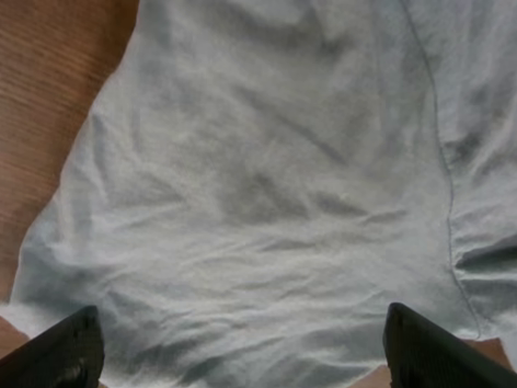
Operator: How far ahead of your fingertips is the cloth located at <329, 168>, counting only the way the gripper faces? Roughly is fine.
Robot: 0.05 meters.
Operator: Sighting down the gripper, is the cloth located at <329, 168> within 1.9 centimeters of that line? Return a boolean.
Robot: False
